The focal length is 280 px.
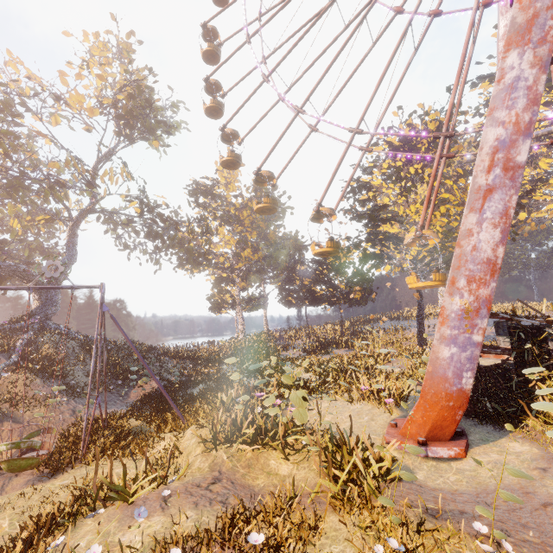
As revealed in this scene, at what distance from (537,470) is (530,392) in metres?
3.27

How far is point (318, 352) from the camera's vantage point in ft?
90.5

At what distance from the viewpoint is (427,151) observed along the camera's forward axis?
21.3 meters

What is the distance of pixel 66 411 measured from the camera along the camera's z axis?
14977 mm

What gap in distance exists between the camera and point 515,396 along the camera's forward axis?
950 cm

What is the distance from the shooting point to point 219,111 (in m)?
22.9

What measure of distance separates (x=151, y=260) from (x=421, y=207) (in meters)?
33.3

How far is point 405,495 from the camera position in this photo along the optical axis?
18.6ft

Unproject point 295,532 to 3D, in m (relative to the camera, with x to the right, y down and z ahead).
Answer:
(0.35, 4.68, 5.05)

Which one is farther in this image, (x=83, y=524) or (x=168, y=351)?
(x=168, y=351)

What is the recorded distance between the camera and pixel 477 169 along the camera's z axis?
30.0 ft

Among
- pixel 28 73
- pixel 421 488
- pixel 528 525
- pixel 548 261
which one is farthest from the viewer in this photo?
pixel 548 261

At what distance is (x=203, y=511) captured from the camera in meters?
5.52

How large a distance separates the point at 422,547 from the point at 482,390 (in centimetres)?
762

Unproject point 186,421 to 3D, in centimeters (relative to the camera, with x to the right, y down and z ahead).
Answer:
(-374, 599, 1144)

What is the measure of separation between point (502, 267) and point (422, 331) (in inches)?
2139

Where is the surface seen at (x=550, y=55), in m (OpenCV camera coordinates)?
(8.64, -6.95, 8.70)

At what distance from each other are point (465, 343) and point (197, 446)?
894cm

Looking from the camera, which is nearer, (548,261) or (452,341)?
(452,341)

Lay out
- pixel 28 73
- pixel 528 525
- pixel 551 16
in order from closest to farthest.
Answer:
pixel 528 525
pixel 551 16
pixel 28 73

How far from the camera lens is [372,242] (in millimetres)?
23969

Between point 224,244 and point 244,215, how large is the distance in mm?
6196

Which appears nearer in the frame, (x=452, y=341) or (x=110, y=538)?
(x=110, y=538)
